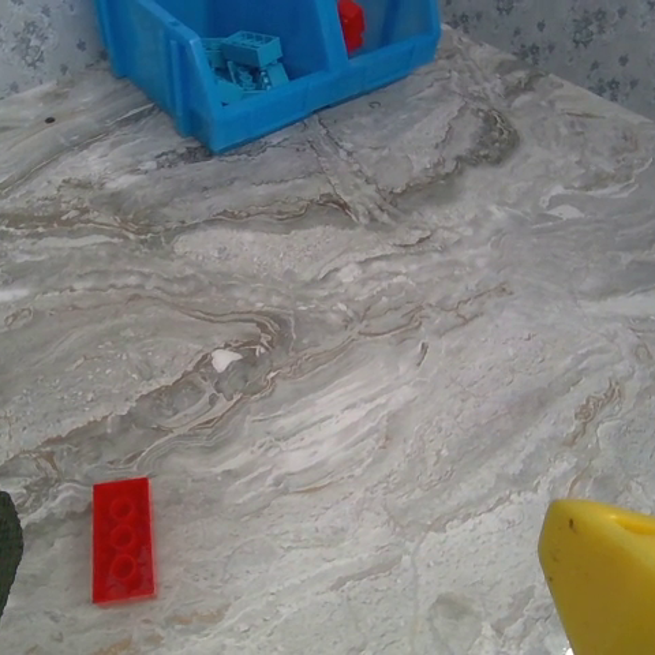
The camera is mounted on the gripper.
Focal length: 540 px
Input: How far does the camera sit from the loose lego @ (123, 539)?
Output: 29.6 cm
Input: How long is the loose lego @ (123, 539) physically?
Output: 6.4 cm
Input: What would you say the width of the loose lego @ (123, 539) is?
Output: 3.4 cm
